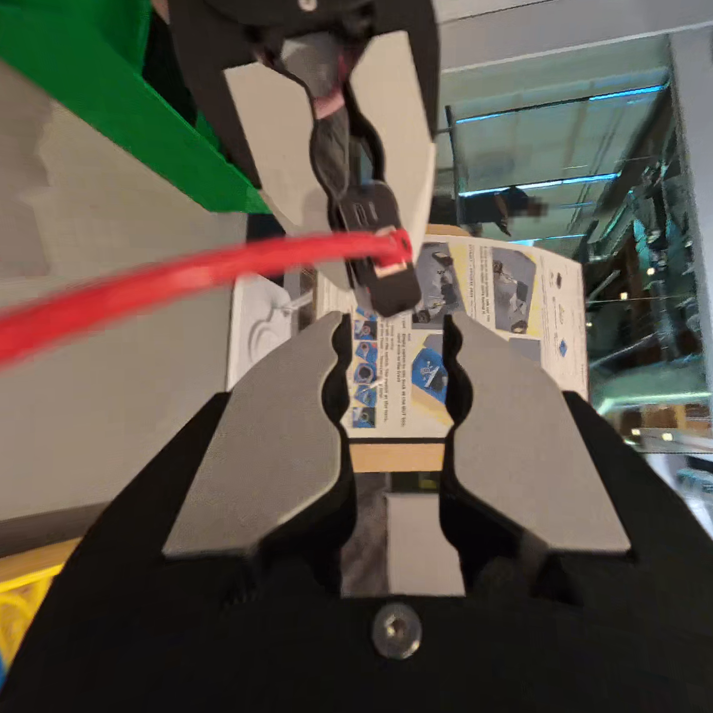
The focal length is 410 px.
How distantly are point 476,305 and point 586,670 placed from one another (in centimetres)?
55.1

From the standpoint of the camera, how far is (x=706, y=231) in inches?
93.27

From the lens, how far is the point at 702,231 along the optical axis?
237.5 centimetres

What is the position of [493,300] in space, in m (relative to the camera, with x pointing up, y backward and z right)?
(0.082, -0.570, 0.199)

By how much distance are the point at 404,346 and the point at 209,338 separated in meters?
0.25

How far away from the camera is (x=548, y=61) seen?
295.5cm

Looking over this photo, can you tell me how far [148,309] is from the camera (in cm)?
46.6

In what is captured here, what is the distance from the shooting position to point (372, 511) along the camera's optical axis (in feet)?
12.10

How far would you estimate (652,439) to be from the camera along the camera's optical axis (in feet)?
10.53

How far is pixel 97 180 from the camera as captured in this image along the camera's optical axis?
412 millimetres

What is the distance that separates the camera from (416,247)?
7.26 inches

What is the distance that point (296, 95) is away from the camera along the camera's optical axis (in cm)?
15.3

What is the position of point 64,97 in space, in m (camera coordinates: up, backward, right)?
(0.218, -0.369, -0.240)

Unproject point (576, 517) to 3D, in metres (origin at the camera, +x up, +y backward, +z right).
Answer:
(-0.026, -0.065, 0.036)

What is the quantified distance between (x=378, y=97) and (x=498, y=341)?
0.11 m
